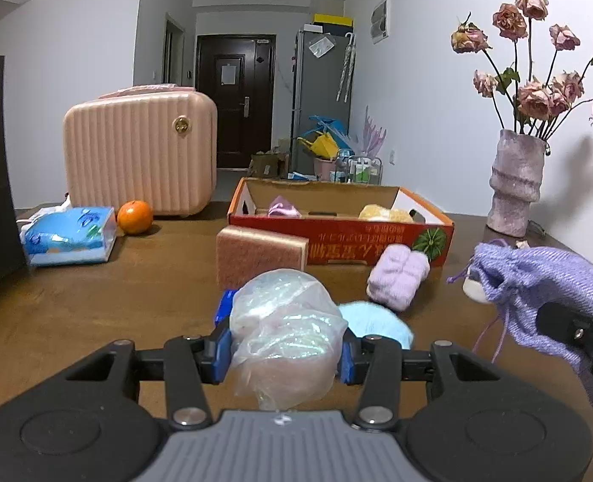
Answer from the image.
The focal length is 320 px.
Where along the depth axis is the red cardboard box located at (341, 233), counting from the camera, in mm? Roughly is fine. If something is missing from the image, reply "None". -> 420 mm.
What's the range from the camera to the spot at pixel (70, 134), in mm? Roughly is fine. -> 466 mm.
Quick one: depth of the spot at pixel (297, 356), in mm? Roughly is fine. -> 110 mm.
